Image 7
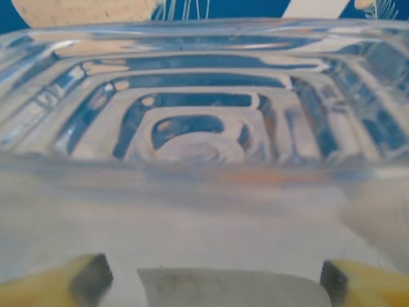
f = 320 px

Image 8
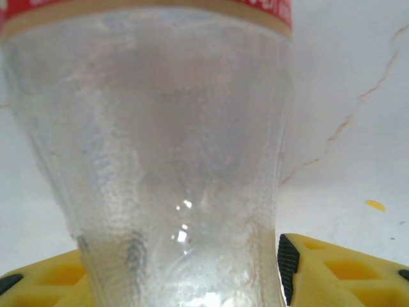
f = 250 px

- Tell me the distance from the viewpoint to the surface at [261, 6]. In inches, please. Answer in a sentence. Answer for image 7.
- From the look of it, the surface at [261, 6] is 19.3 inches from the camera.
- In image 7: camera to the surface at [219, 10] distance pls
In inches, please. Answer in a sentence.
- Looking through the camera, the surface at [219, 10] is about 18.4 inches away.
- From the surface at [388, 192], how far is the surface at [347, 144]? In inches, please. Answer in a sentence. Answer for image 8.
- A string stretched from the surface at [388, 192] to the surface at [347, 144] would measure 1.4 inches.
